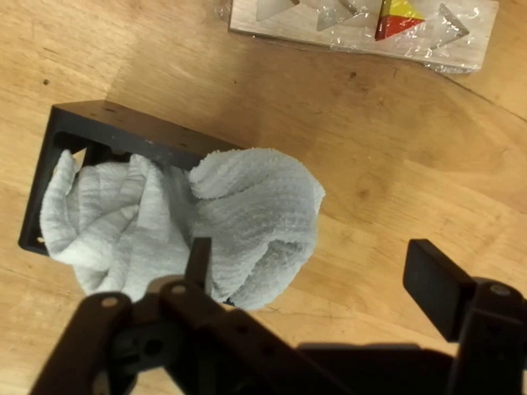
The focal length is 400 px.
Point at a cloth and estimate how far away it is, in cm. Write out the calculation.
Location: (234, 222)
Edge pixels: (40, 211), (317, 234)
Apparent span = √((317 − 40)² + (234 − 211)²) = 278 px
True span ≈ 14.4 cm
Distance from the camera = focal length × true span / apparent span = 400 × 14.4 / 278 = 20.7 cm
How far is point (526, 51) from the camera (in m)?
0.353
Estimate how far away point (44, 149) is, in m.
0.208
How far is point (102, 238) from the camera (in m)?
0.202
